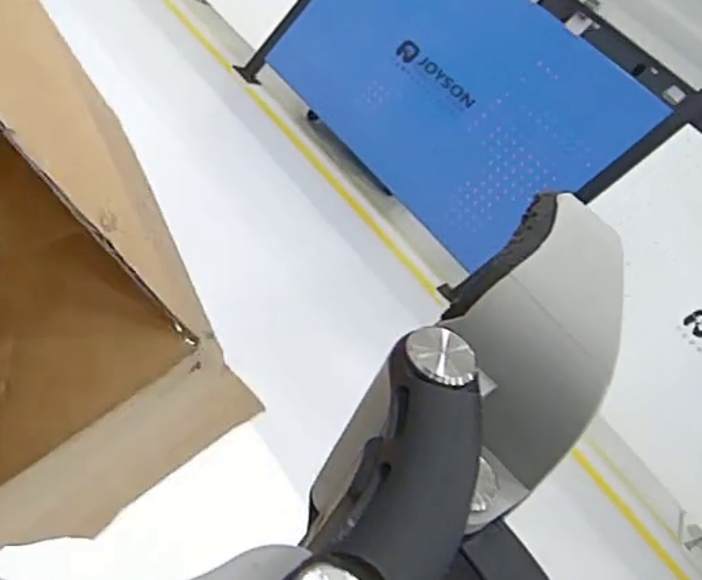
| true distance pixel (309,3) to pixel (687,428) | 201 centimetres |
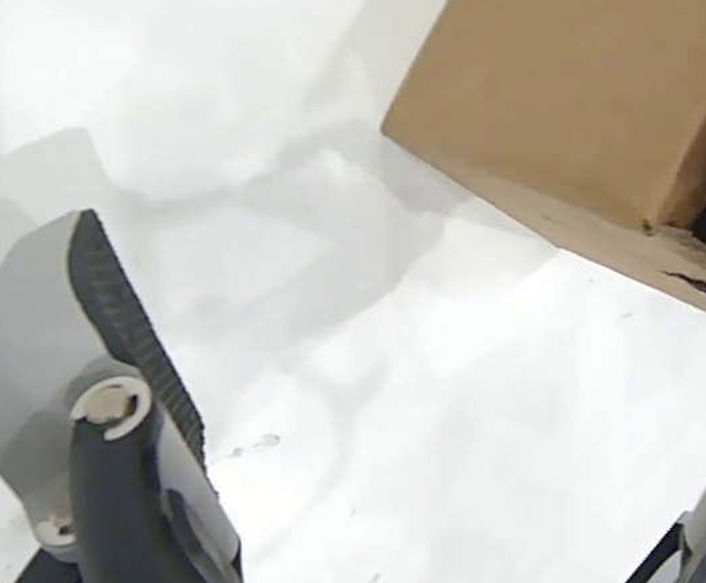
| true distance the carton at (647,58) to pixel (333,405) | 12 centimetres |
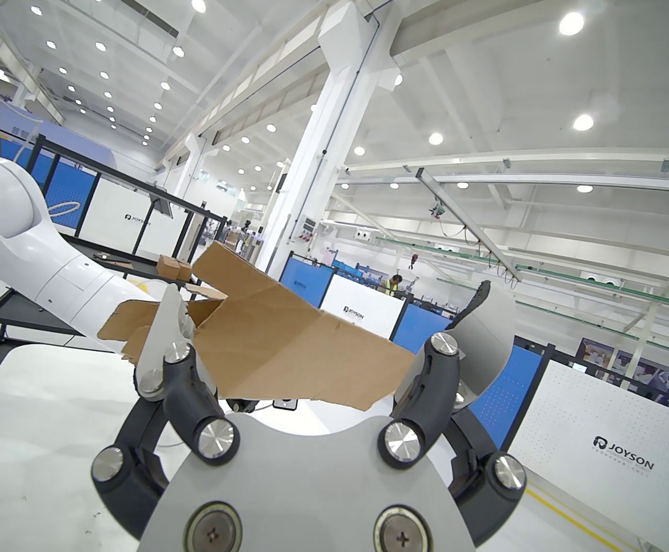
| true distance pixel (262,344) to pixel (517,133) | 498 centimetres |
